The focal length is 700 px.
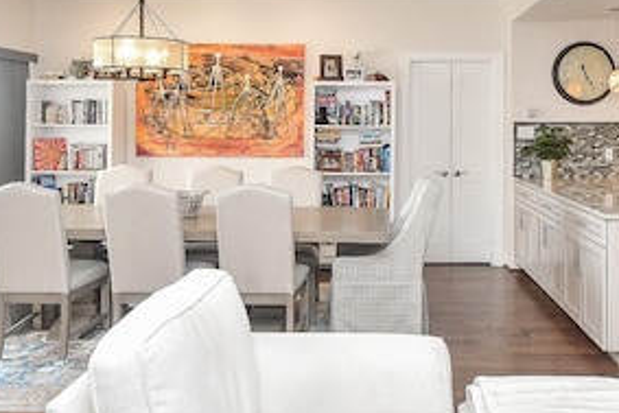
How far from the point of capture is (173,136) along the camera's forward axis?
258 inches

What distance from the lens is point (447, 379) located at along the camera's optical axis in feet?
7.29

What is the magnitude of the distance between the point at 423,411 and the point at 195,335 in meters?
0.78

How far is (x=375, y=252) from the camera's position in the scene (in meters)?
4.37

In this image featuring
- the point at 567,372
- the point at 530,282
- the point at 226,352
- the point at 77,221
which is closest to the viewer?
the point at 226,352

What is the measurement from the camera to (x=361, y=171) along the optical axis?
20.5ft

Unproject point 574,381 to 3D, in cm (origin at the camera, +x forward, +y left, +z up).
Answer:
(210, -81, -53)

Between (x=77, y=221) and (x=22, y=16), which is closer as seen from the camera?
(x=77, y=221)

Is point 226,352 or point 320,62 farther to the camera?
point 320,62

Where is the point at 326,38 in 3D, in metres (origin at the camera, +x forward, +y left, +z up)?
(6.31, -0.17, 1.55)

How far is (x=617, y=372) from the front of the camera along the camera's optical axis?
369 cm

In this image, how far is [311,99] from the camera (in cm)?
619

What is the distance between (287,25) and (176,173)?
1691 mm

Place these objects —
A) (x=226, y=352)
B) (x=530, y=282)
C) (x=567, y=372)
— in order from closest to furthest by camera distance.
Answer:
(x=226, y=352) < (x=567, y=372) < (x=530, y=282)

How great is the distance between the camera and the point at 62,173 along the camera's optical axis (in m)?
6.50

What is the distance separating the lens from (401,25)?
6219mm

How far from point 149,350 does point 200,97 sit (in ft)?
16.6

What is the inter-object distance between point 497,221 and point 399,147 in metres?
1.15

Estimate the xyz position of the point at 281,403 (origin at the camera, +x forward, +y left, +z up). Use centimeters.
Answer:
(224, 7, -58)

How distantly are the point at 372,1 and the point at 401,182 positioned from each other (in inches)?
66.7

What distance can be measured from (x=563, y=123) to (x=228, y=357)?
4.91 m

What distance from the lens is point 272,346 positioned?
7.65ft

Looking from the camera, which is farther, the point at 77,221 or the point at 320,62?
the point at 320,62
